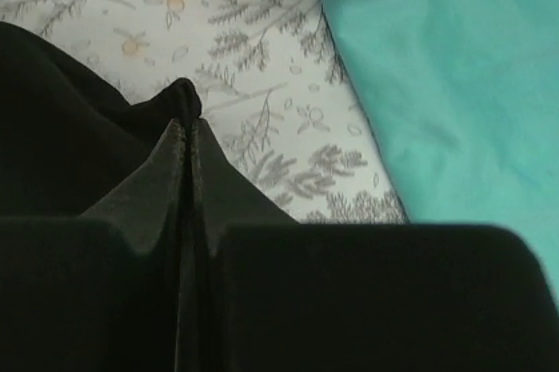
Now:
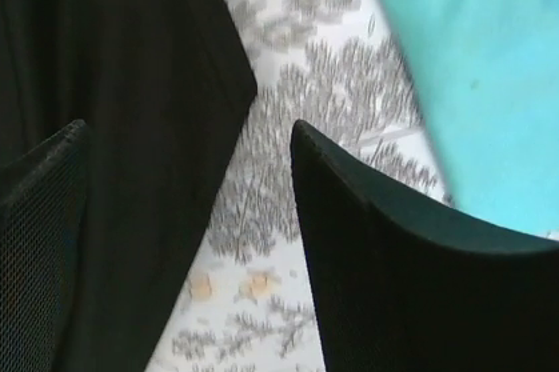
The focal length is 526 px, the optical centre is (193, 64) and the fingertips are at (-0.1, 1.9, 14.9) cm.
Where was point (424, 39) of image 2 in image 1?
[417, 190]
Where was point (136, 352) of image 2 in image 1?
out of view
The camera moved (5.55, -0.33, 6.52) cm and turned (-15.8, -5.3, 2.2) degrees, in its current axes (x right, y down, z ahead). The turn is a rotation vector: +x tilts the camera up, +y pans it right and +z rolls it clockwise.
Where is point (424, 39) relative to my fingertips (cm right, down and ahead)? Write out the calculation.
In image 1: (417, 190)
Lens distortion: small
Corrected for the turn = (417, 190) rotated by (15.8, 5.3, -2.2) degrees = (473, 35)
Shift in x = 473 − 424 = 49 px
Pixels from centre = 473 − 193 = 280 px
Depth = (focal length × move right − pixels from centre × move ahead) ÷ shift = (526 × 5.55 − 280 × 6.52) ÷ 49 = (2919.3 − 1825.6) ÷ 49 = 1093.7 ÷ 49 = 22.3 cm
Right of the camera = (x − centre x) × depth ÷ focal length = (424 − 193) × 22.3 ÷ 526 = 9.8 cm
Down from the camera = (y − centre y) × depth ÷ focal length = (39 − 64) × 22.3 ÷ 526 = -1.1 cm
Offset = (right, down, depth) − fingertips = (9.8, -1.1, 22.3) − (-0.1, 1.9, 14.9) = (9.9, -3.0, 7.4) cm
Between the fingers? no
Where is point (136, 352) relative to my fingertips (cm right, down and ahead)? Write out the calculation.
In image 1: out of view, so can't triangulate
Depth by eye ≈ 26.4 cm
Right of the camera ≈ -2.9 cm
Down from the camera ≈ 14.6 cm
Offset = (right, down, depth) − fingertips = (-2.9, 14.6, 26.4) − (-0.1, 1.9, 14.9) = (-2.8, 12.7, 11.5) cm
Between the fingers? no
